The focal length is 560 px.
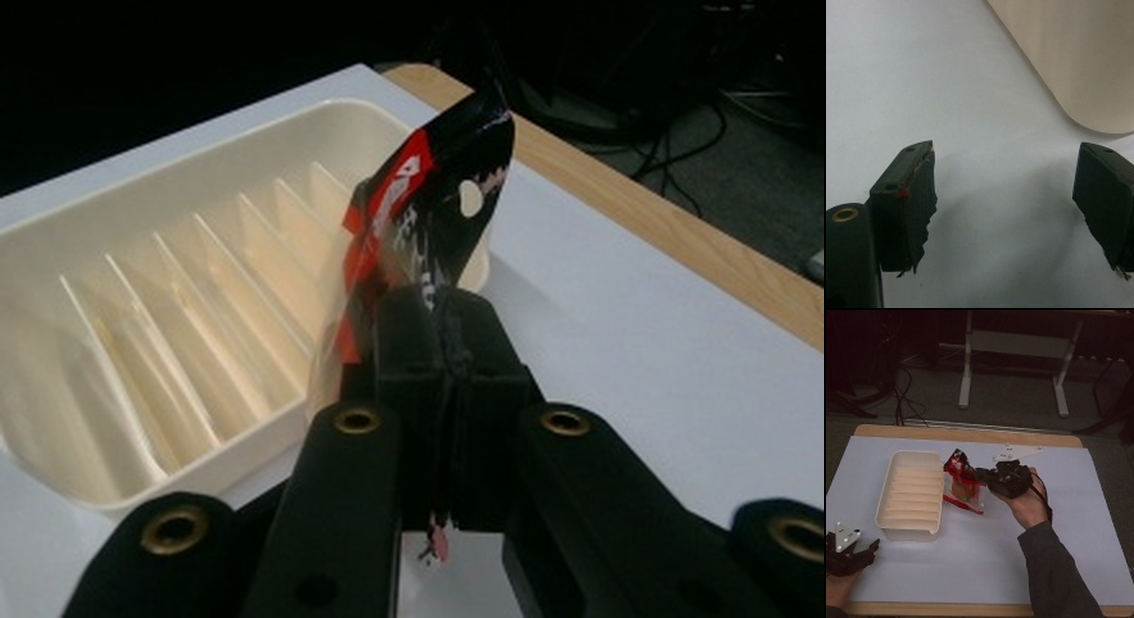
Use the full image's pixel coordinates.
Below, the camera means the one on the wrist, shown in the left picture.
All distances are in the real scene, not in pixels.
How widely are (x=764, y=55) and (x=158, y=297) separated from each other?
2156 millimetres

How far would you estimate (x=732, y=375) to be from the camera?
1.070 ft

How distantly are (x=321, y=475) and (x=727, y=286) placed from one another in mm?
405

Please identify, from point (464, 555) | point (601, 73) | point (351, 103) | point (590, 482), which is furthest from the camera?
point (601, 73)

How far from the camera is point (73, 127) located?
1.149 metres

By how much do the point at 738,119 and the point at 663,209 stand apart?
1.570m

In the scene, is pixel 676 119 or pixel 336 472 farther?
pixel 676 119

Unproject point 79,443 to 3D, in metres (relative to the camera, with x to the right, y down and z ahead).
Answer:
(-0.170, 0.069, 0.273)

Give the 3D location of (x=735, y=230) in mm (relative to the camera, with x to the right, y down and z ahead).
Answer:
(773, -189, 1397)

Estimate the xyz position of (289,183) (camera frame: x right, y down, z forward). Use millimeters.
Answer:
(-76, -77, 339)

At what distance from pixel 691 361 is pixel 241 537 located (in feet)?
1.065

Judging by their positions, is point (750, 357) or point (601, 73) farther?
point (601, 73)

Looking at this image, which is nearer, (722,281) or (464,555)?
(464,555)

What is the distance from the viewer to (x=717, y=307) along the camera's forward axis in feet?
1.179

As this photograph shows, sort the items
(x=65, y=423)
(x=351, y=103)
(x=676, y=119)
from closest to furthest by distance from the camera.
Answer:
(x=65, y=423) → (x=351, y=103) → (x=676, y=119)

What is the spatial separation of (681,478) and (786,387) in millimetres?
92

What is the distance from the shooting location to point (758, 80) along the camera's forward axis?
6.161ft

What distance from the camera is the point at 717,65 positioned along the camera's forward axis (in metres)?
1.684

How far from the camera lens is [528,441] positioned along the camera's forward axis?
2.79 inches

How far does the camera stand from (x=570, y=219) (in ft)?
1.342

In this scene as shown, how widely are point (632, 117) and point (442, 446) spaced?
1.767 metres

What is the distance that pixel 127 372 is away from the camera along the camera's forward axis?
30.5 centimetres

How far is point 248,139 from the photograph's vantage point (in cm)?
30.8
